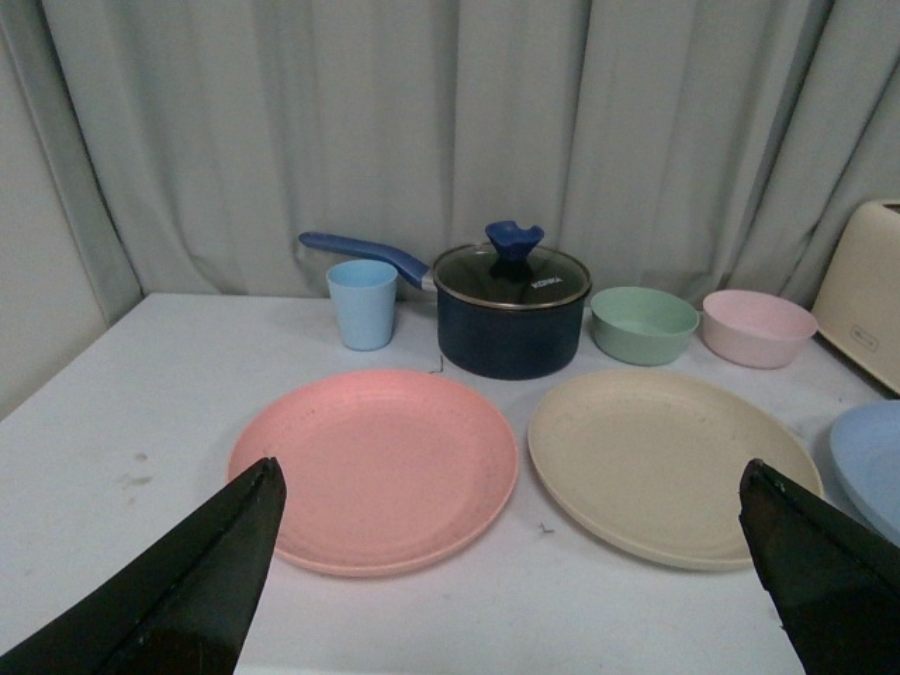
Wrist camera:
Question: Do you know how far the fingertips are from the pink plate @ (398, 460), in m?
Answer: 0.378m

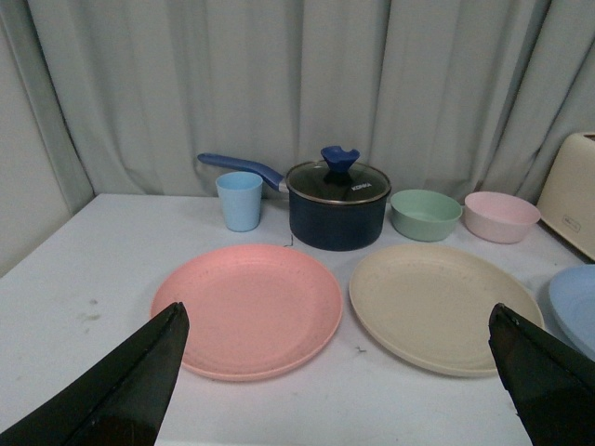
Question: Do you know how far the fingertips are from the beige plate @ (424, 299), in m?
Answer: 0.416m

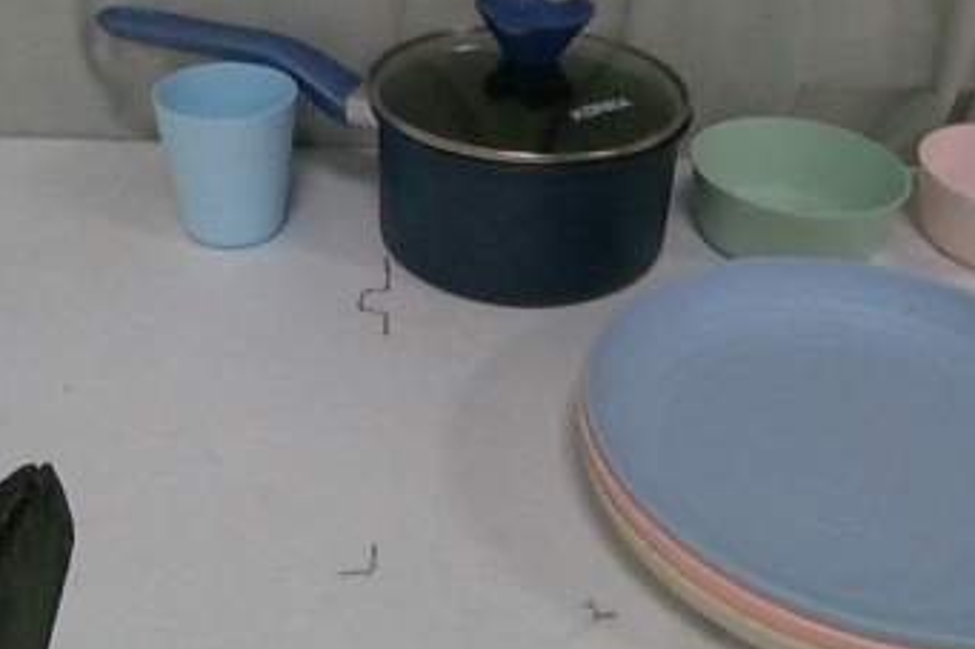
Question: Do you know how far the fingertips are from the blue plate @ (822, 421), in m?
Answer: 0.428m

